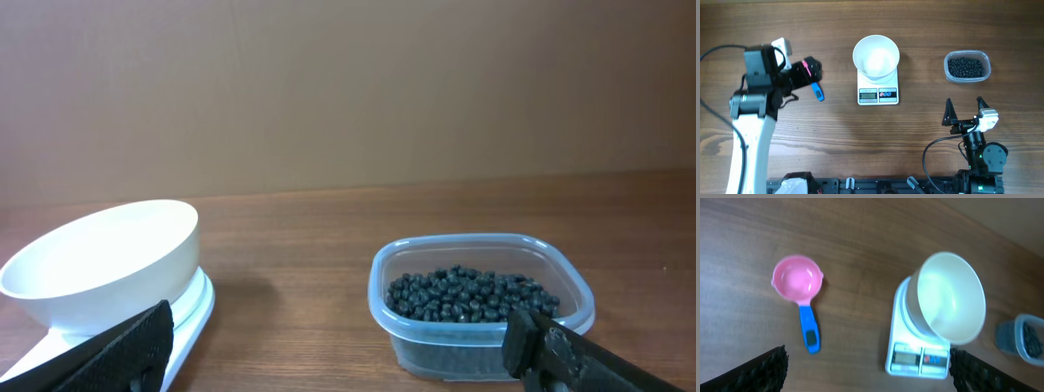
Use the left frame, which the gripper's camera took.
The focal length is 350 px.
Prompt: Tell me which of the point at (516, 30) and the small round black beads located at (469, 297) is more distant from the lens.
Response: The point at (516, 30) lies farther out.

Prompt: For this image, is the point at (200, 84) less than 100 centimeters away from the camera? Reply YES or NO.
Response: YES

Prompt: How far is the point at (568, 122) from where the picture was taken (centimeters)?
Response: I'd say 56.1 centimeters.

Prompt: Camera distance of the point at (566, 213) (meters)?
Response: It's about 0.486 meters away.

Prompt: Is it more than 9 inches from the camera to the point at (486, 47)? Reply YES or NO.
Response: YES

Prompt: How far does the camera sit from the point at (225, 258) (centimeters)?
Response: About 47.9 centimeters.

